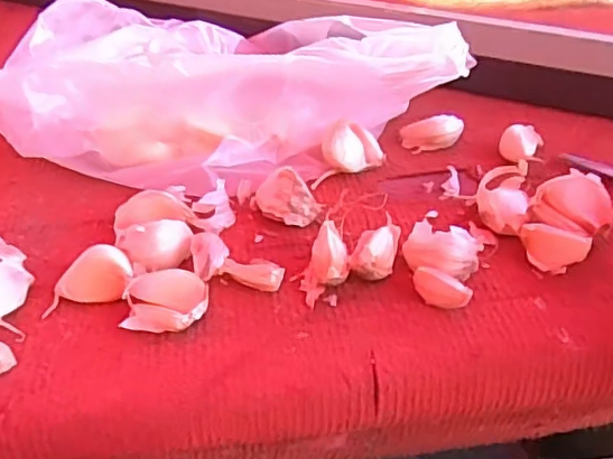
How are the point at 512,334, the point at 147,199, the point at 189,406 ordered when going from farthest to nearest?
the point at 147,199
the point at 512,334
the point at 189,406

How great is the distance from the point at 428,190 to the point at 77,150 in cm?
18.0

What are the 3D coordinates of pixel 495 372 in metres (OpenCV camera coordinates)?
(0.072, 0.054, 0.246)

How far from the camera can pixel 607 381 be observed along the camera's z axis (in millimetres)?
259

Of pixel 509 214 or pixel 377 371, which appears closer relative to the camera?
pixel 377 371

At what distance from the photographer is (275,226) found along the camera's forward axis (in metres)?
0.30

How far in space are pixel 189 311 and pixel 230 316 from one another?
0.064 ft

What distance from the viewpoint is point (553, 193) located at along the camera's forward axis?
0.957 ft

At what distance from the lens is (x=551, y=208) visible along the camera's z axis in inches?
11.45

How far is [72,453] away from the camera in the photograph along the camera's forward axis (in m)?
0.23

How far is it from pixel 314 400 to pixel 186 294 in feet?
0.21

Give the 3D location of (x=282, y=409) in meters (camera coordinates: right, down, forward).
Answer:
(-0.009, 0.066, 0.235)

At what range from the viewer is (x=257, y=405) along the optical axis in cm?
23.1

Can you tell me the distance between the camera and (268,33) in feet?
1.46

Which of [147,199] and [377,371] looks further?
[147,199]

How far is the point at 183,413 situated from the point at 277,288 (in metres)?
0.07

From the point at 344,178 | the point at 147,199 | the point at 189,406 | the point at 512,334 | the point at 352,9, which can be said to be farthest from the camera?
the point at 352,9

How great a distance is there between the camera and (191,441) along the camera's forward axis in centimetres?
23.5

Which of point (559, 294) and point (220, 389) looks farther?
point (559, 294)

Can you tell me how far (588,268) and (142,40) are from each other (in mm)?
275

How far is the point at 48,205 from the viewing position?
0.32 meters

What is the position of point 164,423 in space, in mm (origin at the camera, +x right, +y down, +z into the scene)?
(-52, 71, 230)

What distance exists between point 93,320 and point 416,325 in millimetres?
130
